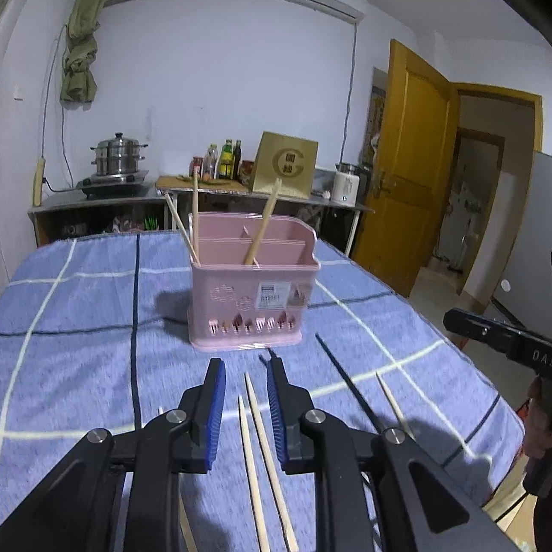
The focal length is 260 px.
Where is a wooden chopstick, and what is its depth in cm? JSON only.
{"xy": [285, 515], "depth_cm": 15.5}
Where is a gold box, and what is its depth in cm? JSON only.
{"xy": [285, 157], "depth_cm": 111.8}
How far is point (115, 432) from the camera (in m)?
0.195
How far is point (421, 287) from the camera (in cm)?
233.7
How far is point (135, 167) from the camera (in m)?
1.144
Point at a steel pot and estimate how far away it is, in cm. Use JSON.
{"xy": [117, 155], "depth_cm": 103.0}
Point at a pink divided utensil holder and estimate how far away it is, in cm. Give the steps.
Location: (243, 306)
Opposite edges: (192, 281), (313, 286)
Size in pixels = √((313 - 192)² + (286 - 281)²) = 121 px
Real size ≈ 13.7 cm
Depth = focal length × real size / size in pixels = 260 × 13.7 / 121 = 29.4 cm
